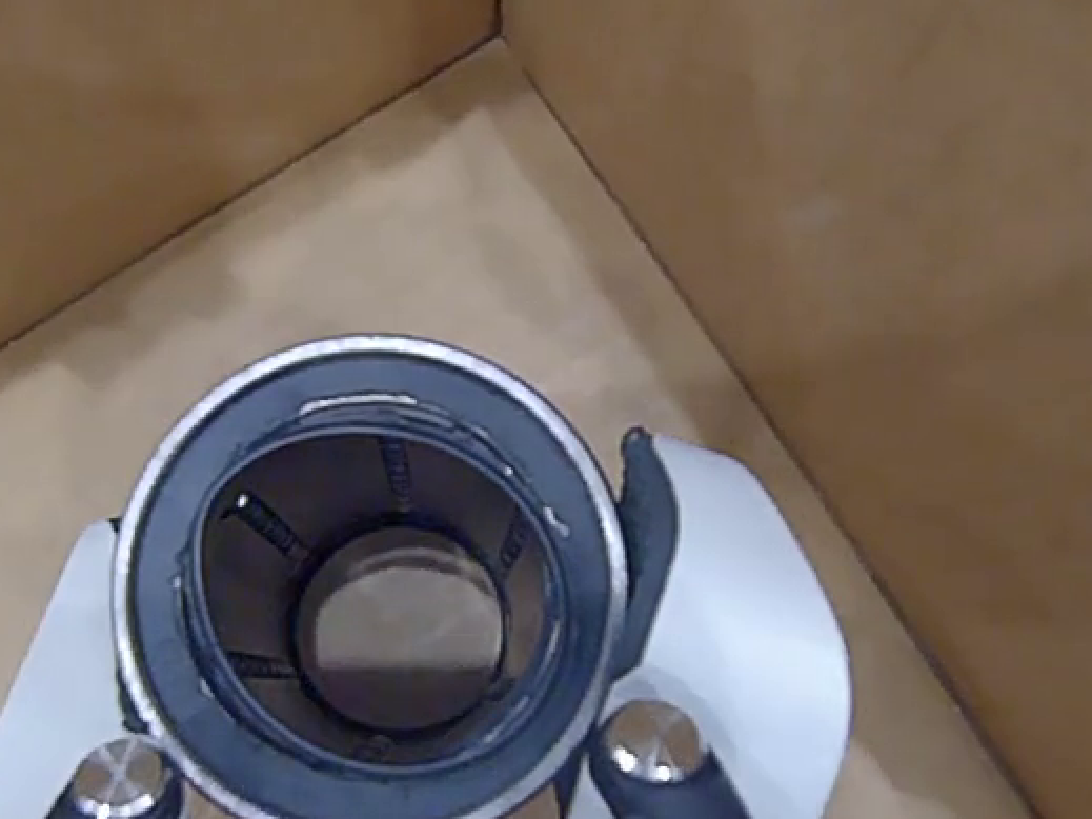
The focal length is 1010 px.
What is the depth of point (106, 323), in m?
0.18
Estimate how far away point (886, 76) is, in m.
0.09
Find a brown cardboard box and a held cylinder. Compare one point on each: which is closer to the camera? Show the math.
Brown cardboard box: at (996, 85), depth ~ 7.7 cm
Held cylinder: at (369, 445), depth ~ 10.5 cm
Compare the depths: 7.7 < 10.5
Closer to the camera: brown cardboard box
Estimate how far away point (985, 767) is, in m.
0.15
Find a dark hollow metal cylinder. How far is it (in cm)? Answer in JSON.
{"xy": [213, 740], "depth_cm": 9.7}
